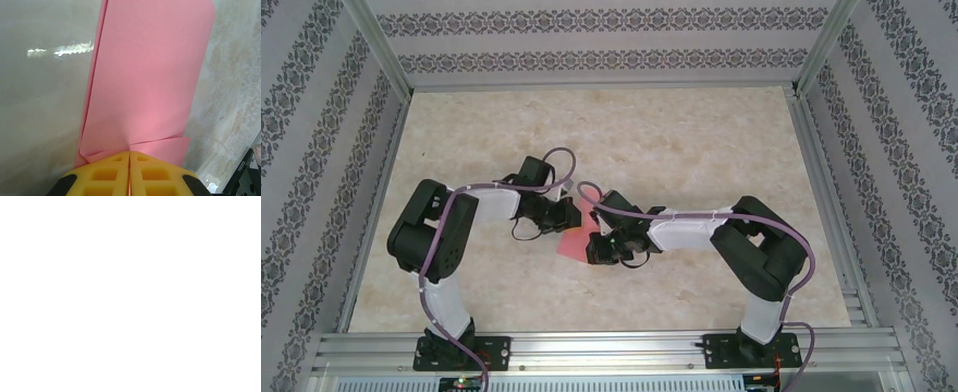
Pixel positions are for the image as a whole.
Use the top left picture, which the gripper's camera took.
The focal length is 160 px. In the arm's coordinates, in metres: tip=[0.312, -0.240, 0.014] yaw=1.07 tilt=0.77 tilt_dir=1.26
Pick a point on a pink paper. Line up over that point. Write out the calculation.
Pink paper: at (146, 81)
Where the gripper would land: (127, 157)
Gap right in the image ≈ 0.013 m
Gap up in the image ≈ 0.043 m
Image right, in the arm's axes = (cos(yaw), sin(yaw)) = (cos(1.07), sin(1.07)) = (0.480, 0.877)
Image up, in the arm's axes = (-sin(yaw), cos(yaw)) = (-0.877, 0.480)
Move = gap right × image right + gap up × image up = 0.013 × (0.480, 0.877) + 0.043 × (-0.877, 0.480) = (-0.031, 0.032) m
Target = tip + move = (0.312, -0.240) + (-0.031, 0.032) = (0.281, -0.208) m
Distance to move = √((-0.031)² + 0.032²) = 0.045 m
Lined up before the move (within 0.02 m)? 0.045 ≥ 0.02, so no
